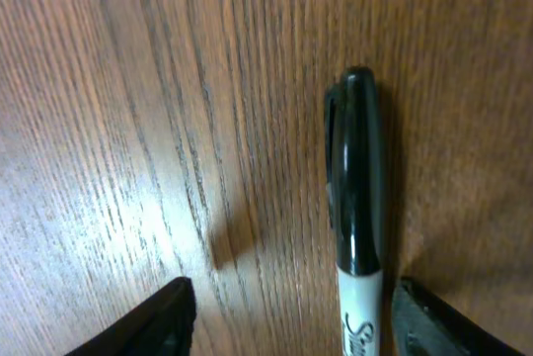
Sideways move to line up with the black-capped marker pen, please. right: 1.4 centimeters
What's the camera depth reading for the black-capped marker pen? around 7.5 centimeters
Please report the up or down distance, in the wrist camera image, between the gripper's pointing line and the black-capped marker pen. up: 4.2 centimeters
